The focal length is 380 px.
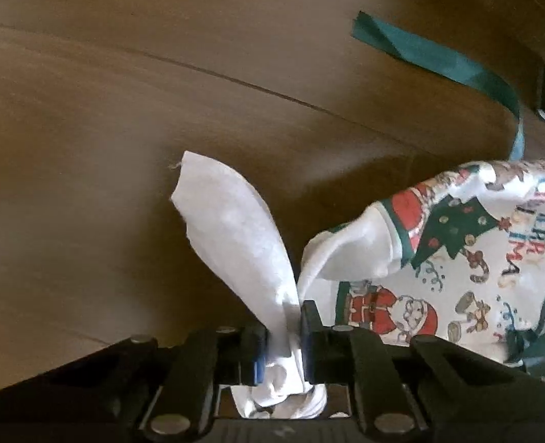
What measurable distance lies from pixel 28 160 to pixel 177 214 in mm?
82

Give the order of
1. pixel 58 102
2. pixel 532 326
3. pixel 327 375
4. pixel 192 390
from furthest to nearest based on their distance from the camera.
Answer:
pixel 532 326 → pixel 58 102 → pixel 327 375 → pixel 192 390

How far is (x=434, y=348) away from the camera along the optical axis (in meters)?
0.09

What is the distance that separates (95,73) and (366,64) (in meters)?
0.13

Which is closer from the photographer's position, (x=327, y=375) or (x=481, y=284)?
(x=327, y=375)

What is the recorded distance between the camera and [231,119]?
173mm

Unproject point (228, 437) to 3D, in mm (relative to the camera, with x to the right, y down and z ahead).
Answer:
(-8, 37, 58)

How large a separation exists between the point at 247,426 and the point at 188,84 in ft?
0.49

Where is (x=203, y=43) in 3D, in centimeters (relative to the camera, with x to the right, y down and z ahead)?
(-3.3, -8.3, 16.4)

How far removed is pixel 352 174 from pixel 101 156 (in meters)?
0.12

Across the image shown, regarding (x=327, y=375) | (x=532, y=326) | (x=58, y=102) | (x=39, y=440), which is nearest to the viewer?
(x=39, y=440)

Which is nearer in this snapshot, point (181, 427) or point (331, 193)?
point (181, 427)

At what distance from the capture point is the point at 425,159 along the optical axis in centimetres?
19.1

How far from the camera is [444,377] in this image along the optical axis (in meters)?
0.07

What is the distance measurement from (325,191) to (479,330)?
0.389 feet

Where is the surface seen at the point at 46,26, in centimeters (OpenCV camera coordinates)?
(-11.4, -9.7, 14.9)

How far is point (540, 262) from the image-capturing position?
0.609 feet

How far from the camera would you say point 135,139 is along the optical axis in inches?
6.60

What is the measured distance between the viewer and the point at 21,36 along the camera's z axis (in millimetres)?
148

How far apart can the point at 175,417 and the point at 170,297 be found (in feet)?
0.42

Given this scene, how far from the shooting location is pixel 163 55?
0.16 m

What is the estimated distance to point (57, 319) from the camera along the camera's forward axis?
177mm

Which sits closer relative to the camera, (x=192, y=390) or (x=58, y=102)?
(x=192, y=390)
